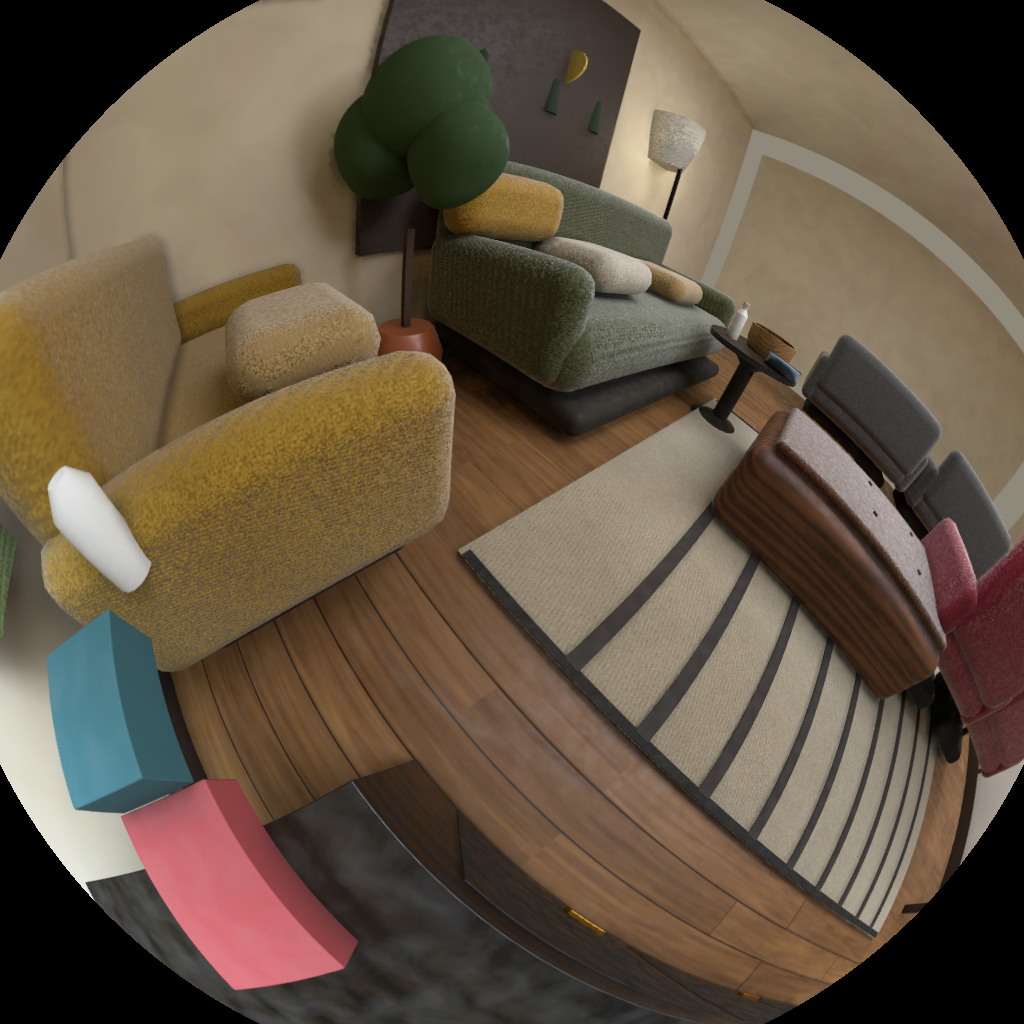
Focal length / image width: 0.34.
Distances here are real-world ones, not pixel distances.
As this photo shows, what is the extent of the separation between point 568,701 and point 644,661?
231 millimetres

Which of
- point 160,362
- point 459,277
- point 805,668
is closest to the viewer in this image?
point 160,362

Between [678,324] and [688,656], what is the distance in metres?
1.506

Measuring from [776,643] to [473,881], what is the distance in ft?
3.783

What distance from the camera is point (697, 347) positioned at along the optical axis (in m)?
1.617

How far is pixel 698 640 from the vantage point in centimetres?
85.2

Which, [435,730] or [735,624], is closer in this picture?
[435,730]

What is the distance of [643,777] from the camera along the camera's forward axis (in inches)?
24.10

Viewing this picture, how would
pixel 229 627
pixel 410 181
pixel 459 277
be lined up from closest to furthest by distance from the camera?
pixel 229 627 < pixel 410 181 < pixel 459 277

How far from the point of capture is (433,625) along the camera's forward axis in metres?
0.797

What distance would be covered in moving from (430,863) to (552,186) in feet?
6.384

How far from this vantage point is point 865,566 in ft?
2.350

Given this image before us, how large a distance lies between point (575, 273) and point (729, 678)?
1265 millimetres

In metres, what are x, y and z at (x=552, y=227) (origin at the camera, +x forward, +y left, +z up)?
(1.176, -0.183, 1.286)

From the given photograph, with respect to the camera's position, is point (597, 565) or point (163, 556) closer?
point (163, 556)

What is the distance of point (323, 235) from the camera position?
0.909 m

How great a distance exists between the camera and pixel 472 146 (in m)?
0.550

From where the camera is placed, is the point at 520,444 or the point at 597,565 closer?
the point at 597,565

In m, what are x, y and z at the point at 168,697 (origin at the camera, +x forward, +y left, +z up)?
(0.453, 0.855, -0.461)

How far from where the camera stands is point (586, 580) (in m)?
0.930

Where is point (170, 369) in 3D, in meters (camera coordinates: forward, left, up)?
(0.577, 0.985, 0.411)

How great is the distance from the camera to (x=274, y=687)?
60.5cm

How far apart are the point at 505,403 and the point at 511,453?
33.0 cm
